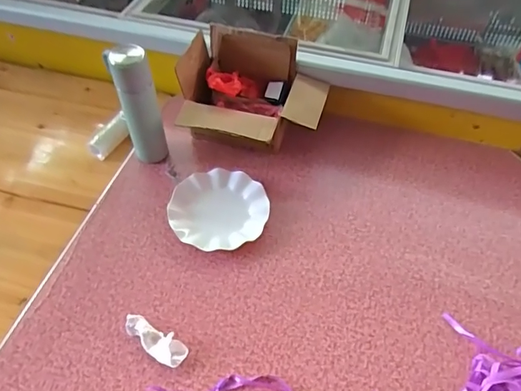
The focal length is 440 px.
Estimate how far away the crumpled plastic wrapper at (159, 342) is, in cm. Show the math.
Edge pixels: (127, 314), (182, 361)
True size ≈ 11.2 cm
Size in pixels = sqrt((182 - 127)^2 + (361 - 314)^2) = 72 px
Depth = focal length * true size / size in pixels = 440 * 11.2 / 72 = 68.4 cm
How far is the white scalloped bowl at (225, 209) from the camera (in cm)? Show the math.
Edge pixels: (167, 209), (270, 209)
True size ≈ 19.4 cm
Size in pixels = 270 - 167 = 103 px
Depth = focal length * true size / size in pixels = 440 * 19.4 / 103 = 82.9 cm
